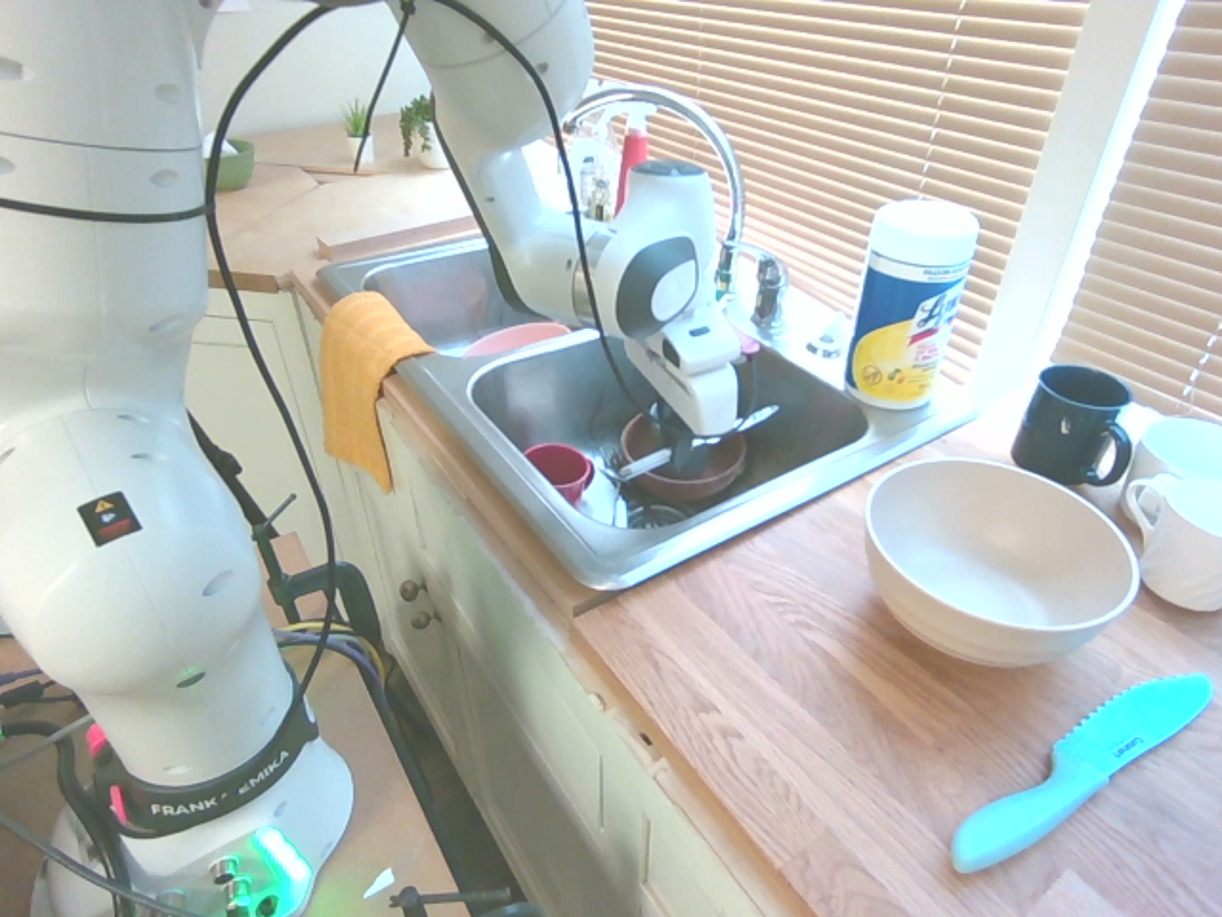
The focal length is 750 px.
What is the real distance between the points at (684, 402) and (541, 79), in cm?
38.1
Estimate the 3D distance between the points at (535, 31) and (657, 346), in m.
0.352
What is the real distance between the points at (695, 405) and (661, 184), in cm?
20.8
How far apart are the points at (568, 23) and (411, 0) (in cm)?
9.1
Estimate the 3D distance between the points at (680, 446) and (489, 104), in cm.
48.2
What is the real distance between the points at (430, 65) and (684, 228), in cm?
27.4
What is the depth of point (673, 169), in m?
0.661
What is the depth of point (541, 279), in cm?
66.3
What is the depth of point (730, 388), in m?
0.735
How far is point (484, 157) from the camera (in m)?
0.542
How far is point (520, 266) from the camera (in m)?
0.670
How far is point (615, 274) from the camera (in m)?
0.620
